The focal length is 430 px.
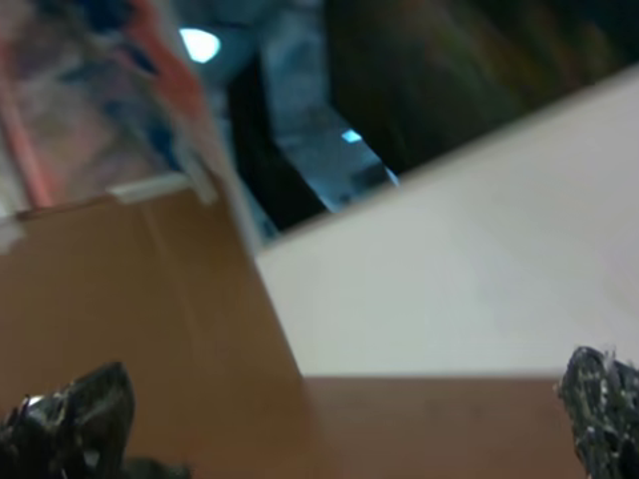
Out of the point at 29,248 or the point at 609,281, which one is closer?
the point at 609,281

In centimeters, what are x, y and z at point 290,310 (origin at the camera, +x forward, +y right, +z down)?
(113.6, -7.3, 18.6)

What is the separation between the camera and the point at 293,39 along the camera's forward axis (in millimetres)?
955

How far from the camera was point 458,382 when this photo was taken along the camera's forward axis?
2.497 ft

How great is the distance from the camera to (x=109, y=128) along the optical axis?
102.8cm

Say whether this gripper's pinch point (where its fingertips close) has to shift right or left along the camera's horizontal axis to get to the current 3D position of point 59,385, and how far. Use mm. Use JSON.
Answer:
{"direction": "left", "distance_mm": 508}

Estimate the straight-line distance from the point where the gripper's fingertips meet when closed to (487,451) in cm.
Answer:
55.0

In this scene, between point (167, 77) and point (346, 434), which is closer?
point (346, 434)

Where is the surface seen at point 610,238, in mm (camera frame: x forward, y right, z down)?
(549, 382, -1)

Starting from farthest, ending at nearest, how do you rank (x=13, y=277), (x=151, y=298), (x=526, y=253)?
(x=151, y=298) → (x=13, y=277) → (x=526, y=253)

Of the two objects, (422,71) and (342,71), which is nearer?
(422,71)

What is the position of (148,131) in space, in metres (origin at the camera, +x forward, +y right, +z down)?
(1.084, -0.423, -0.269)

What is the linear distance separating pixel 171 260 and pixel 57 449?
1.01 m

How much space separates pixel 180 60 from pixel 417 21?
724 mm

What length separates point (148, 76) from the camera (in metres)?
1.13

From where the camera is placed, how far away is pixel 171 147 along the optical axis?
110.7 cm

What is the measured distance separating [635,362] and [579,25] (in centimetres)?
46.3

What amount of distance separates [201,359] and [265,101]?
2.097ft

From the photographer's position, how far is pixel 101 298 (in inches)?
36.53

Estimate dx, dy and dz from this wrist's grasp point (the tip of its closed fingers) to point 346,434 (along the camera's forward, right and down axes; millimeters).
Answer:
(640, 44, 298)

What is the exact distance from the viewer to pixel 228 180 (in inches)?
46.41

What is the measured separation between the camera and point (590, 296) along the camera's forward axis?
584mm

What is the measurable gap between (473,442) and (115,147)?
37.60 inches

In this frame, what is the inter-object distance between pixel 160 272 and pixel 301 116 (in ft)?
1.59

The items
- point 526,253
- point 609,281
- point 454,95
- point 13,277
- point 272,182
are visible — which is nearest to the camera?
point 609,281

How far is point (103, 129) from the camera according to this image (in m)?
1.02

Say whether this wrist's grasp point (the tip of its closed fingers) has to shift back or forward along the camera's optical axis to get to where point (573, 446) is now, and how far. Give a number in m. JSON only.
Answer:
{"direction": "forward", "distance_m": 0.396}
